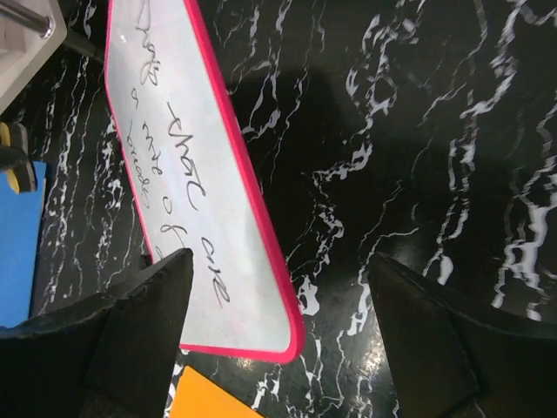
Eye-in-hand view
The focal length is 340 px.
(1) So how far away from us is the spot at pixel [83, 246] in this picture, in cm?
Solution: 50.0 cm
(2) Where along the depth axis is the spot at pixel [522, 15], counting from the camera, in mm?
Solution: 273 mm
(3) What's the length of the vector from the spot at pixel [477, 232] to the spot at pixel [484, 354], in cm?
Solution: 23.9 cm
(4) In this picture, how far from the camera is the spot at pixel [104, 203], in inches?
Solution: 19.0 in
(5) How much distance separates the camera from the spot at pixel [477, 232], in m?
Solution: 0.280 m
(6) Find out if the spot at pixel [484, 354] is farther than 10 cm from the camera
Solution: no
